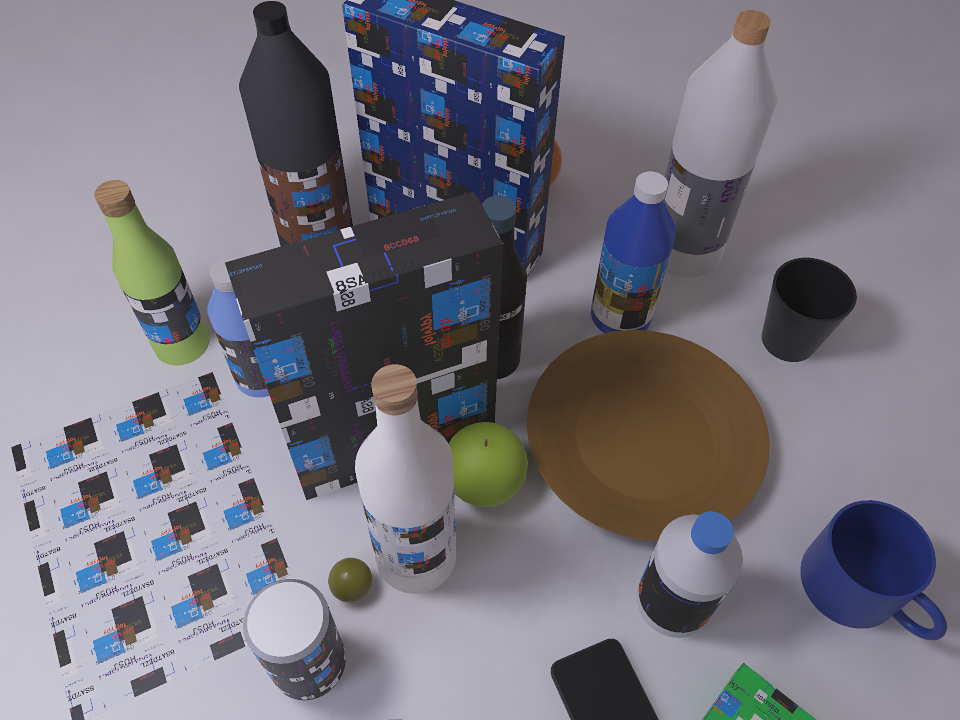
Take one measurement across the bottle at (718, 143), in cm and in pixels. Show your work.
Physical size ~ 8.6 cm
Edges: (676, 128), (757, 157)
Size in the image = sqrt((757 - 676)**2 + (157 - 128)**2) = 86 px
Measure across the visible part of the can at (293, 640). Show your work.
Physical size ~ 6.1 cm
Edges: (258, 658), (333, 621)
Size in the image = sqrt((333 - 258)**2 + (658 - 621)**2) = 84 px
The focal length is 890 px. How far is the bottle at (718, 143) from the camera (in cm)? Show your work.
Distance = focal length * physical size / size in the image = 890 * 8.6 / 86 = 89.0 cm
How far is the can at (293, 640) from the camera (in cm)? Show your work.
Distance = focal length * physical size / size in the image = 890 * 6.1 / 84 = 64.6 cm
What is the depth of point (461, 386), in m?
0.812
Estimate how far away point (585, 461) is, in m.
0.893
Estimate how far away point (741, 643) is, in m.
0.797
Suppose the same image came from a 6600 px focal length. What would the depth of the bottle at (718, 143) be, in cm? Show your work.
Distance = focal length * physical size / size in the image = 6600 * 8.6 / 86 = 660.0 cm
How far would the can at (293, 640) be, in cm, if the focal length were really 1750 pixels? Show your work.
Distance = focal length * physical size / size in the image = 1750 * 6.1 / 84 = 127.1 cm
